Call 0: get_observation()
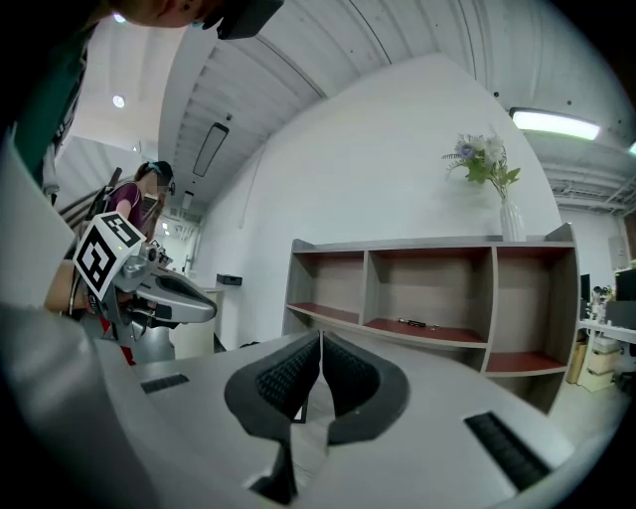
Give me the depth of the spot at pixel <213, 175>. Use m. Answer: 2.90
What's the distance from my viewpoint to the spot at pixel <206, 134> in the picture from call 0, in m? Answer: 1.81
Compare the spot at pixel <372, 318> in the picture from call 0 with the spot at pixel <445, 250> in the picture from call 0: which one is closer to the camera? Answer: spot at pixel <445, 250> in the picture from call 0
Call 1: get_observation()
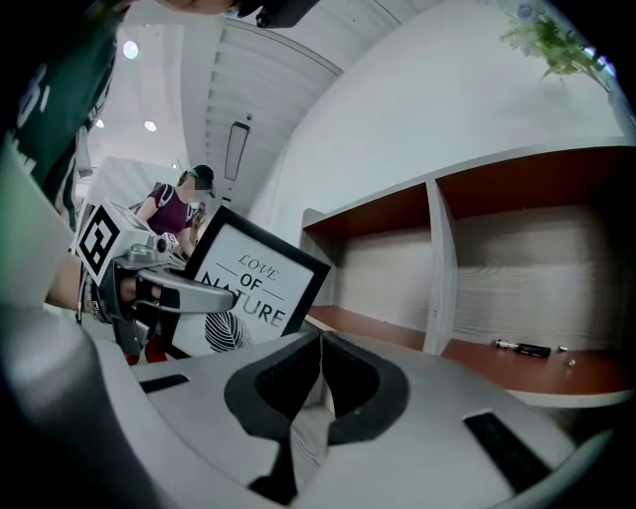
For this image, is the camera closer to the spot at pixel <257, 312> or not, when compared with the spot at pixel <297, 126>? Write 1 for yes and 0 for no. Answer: 1
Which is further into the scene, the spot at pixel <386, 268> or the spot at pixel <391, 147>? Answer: spot at pixel <391, 147>
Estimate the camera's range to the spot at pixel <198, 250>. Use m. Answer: 0.16
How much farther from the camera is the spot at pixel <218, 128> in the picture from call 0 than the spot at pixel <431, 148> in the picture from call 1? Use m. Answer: 1.08
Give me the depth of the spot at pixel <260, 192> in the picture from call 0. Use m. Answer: 1.52
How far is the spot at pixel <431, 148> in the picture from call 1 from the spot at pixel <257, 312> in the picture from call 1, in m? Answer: 0.52
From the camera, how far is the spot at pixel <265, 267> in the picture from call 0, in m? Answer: 1.13
